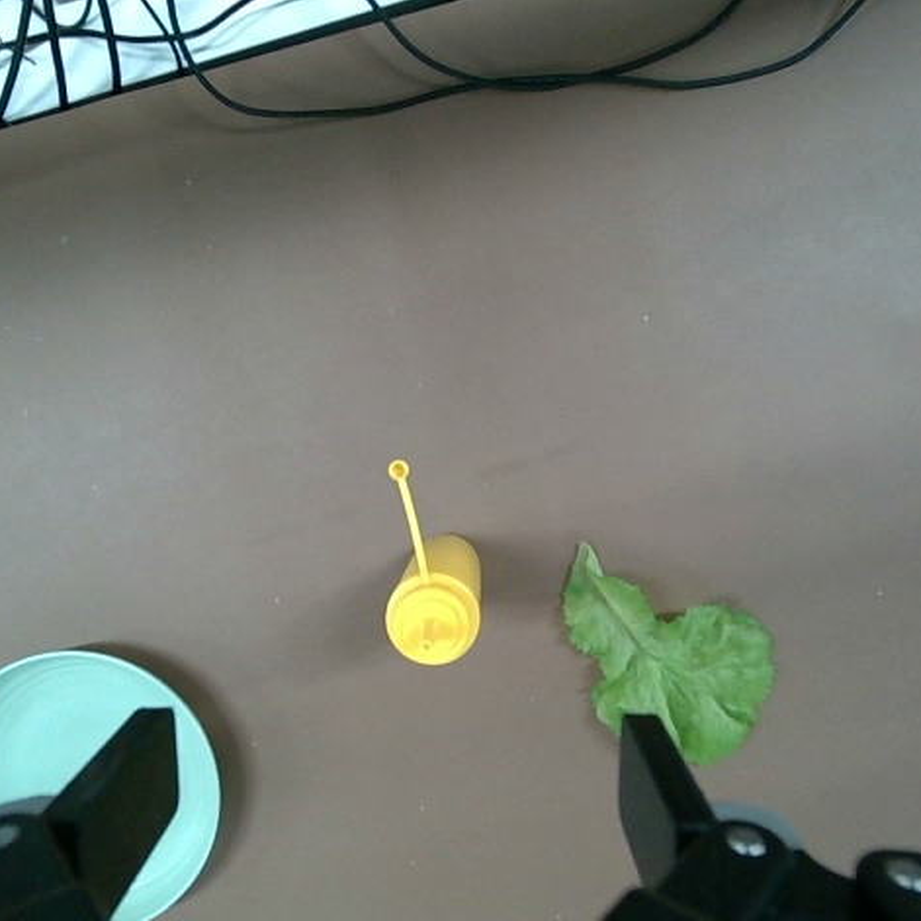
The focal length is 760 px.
<question>If I tell you to grab whichever is farther left in the image, which do you take, the green lettuce leaf or the yellow squeeze bottle at pixel column 435, row 603?</question>
<answer>The yellow squeeze bottle</answer>
<question>To keep the green lettuce leaf from colliding with the yellow squeeze bottle at pixel column 435, row 603, which sideways direction in the image should it not be moved, left or right?</question>
<answer>Left</answer>
